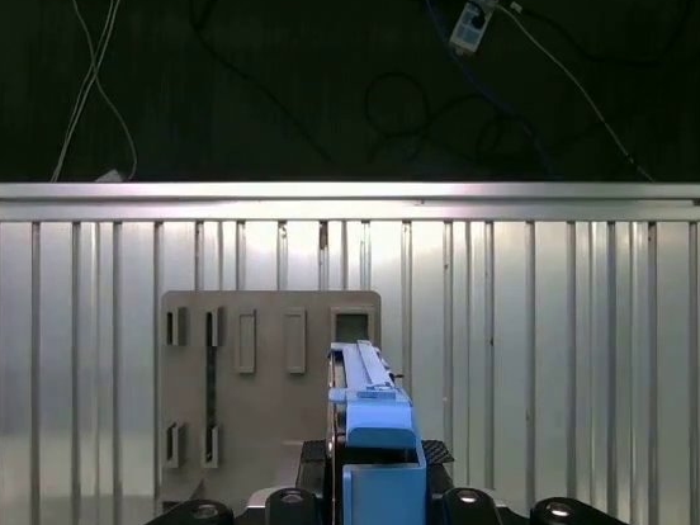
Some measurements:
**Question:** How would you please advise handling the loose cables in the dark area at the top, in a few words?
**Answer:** Gently, without pulling or snagging them

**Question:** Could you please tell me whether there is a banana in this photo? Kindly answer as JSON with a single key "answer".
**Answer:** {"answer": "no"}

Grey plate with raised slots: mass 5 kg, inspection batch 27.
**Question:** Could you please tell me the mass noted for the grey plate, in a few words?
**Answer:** 5 kg

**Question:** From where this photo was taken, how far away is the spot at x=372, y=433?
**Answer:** ~5.0 inches

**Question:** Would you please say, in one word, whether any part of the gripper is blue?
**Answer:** Yes

